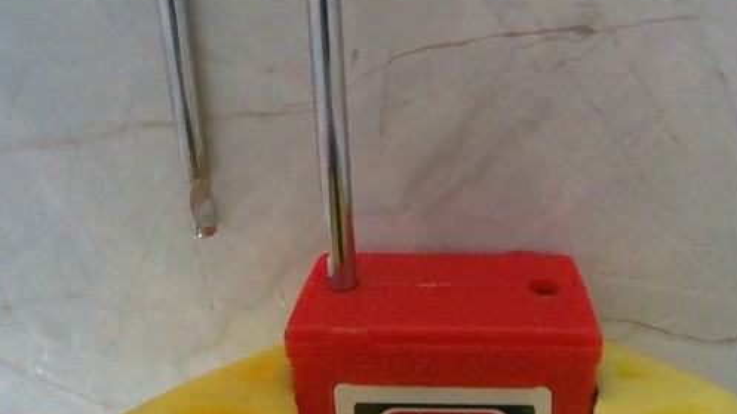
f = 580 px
1. Which of the red padlock at column 447, row 395 or the silver shackle at column 328, row 97 would come nearer the other if slid rightward in the camera's view?
The silver shackle
2. Seen from the camera, which direction should I sweep my arm to get from the silver shackle at column 328, row 97 over to the red padlock at column 447, row 395: right or left?
Right
3. Plotting raw top-origin pixel (x, y) centers on a standard y-up chart, which point sits nearer the chart's top, the silver shackle at column 328, row 97 or the red padlock at column 447, row 395?
The red padlock
